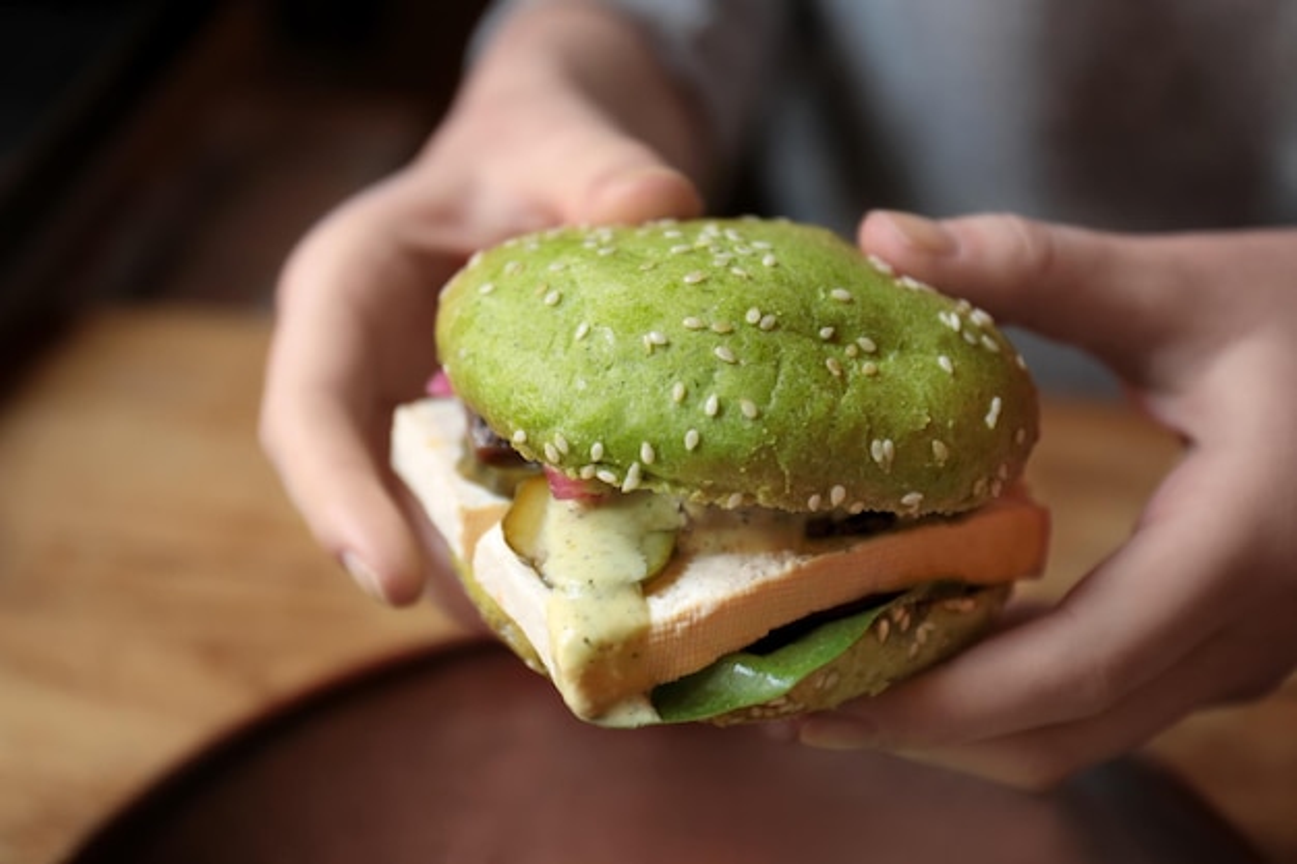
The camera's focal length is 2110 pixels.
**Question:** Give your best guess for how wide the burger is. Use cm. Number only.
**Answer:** 10.5

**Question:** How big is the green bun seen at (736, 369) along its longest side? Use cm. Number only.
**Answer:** 9.5

